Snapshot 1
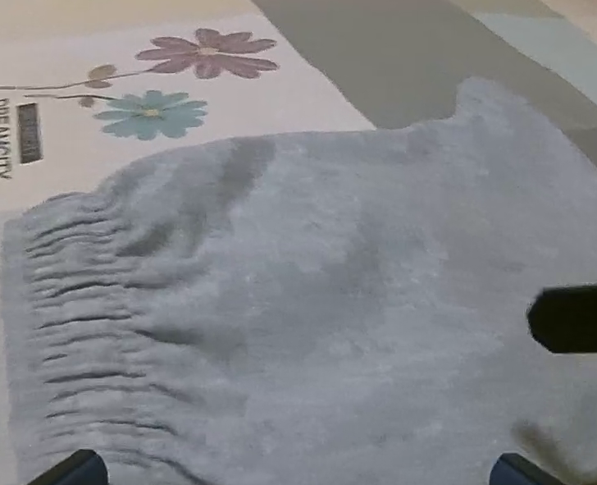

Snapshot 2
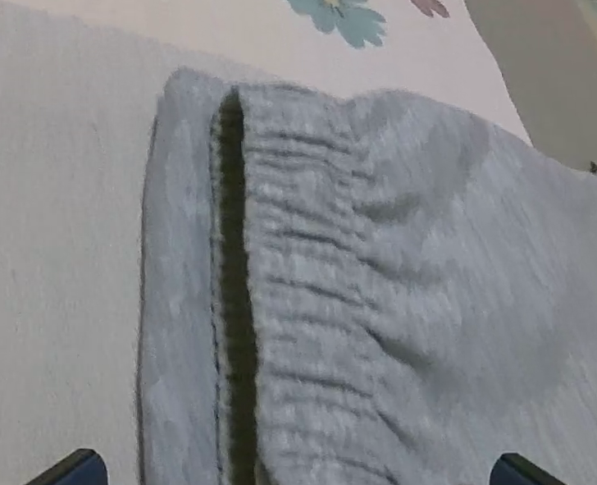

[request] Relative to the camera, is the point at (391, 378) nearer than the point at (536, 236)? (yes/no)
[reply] Yes.
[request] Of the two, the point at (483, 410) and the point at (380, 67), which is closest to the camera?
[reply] The point at (483, 410).
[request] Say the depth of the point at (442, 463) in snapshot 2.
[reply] 162 millimetres.
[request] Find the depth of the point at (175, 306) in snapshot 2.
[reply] 171 millimetres.
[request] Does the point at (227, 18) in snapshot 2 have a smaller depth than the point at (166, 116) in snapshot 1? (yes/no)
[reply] Yes.
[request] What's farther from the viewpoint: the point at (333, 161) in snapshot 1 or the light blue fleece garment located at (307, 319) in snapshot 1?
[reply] The point at (333, 161) in snapshot 1.
